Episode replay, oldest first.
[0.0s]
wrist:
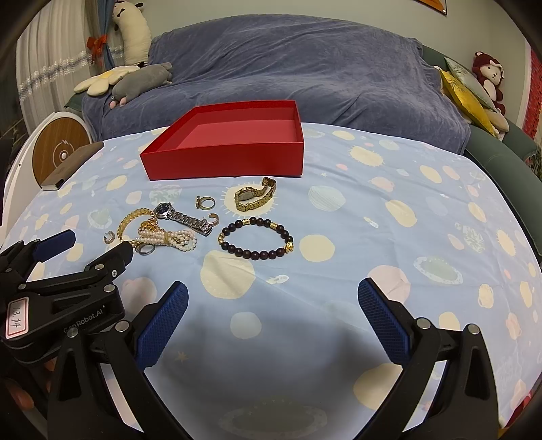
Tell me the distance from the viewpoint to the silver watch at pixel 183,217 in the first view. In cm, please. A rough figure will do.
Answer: 23cm.
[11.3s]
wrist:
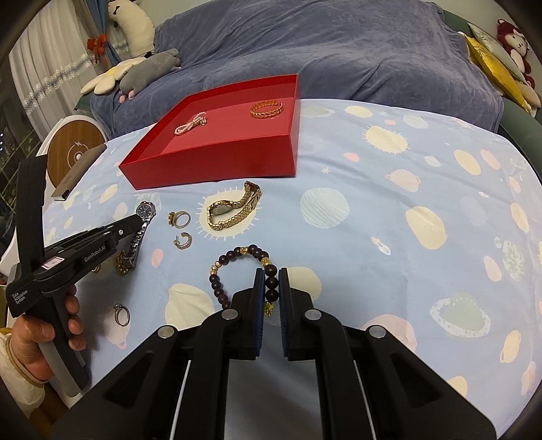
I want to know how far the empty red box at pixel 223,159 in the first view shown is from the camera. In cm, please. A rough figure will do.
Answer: 26cm.
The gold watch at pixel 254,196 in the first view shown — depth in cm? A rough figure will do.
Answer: 26cm.
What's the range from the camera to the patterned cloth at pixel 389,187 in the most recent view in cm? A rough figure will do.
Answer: 19cm.
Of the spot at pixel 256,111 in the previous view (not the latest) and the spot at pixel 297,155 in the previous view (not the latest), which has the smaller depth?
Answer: The spot at pixel 297,155 in the previous view (not the latest).
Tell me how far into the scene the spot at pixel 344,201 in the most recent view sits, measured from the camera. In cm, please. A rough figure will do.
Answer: 19cm.
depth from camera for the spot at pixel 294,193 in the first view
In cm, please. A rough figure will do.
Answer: 26cm.
